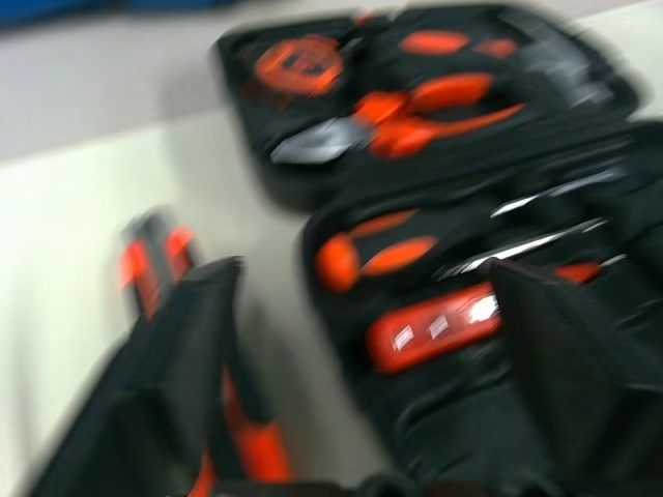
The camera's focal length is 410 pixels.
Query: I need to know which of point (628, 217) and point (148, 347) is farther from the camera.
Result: point (628, 217)
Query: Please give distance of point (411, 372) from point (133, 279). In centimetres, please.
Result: approx. 11.5 centimeters
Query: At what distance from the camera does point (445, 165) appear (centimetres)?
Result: approx. 19.6 centimeters
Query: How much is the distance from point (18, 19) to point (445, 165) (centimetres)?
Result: approx. 27.2 centimeters
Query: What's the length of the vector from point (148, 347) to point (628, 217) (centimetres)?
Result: approx. 21.7 centimeters
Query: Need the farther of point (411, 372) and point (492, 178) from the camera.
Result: point (492, 178)
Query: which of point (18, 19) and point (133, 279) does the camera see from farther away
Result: point (18, 19)
